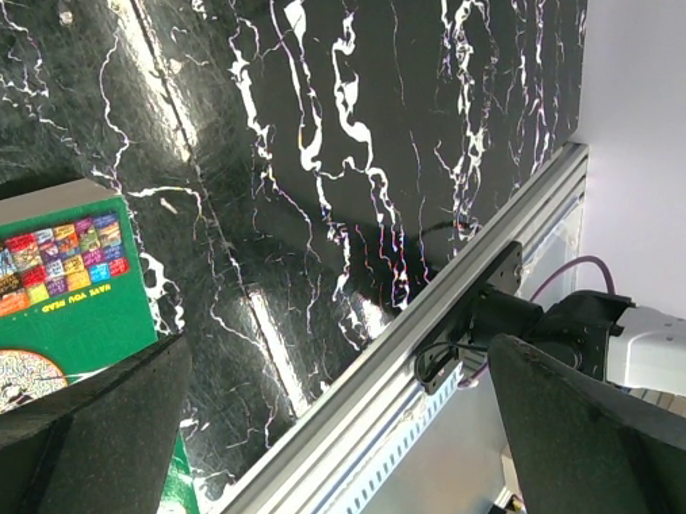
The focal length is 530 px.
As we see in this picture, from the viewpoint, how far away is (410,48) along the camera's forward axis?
37.1cm

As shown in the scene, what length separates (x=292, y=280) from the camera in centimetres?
34.3

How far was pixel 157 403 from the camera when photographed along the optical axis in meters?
0.120

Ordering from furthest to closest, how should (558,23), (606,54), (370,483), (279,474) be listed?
1. (606,54)
2. (558,23)
3. (370,483)
4. (279,474)

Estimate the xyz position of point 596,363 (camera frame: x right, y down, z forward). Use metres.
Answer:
(0.220, 0.093, 0.450)

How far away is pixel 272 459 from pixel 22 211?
26.0 centimetres

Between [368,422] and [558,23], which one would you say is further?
[558,23]

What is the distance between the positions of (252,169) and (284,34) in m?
0.074

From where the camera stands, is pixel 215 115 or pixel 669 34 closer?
pixel 215 115

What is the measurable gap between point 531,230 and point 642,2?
0.267 m

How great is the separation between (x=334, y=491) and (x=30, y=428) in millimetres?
414

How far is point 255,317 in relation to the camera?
326mm

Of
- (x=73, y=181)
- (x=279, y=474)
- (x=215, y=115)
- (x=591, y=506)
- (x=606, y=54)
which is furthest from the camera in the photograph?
(x=606, y=54)

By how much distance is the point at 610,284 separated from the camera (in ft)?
1.794

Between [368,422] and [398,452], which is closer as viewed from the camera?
[368,422]

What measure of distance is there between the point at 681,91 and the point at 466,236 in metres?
0.321

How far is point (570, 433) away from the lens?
96 millimetres

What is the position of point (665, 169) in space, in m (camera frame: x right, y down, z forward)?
(0.406, -0.110, 0.658)

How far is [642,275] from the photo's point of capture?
0.763 m

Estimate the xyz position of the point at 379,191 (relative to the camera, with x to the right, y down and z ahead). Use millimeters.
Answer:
(27, -48, 389)

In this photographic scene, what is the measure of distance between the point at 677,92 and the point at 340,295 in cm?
48.5

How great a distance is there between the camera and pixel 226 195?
287 mm

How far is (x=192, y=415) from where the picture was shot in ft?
1.015
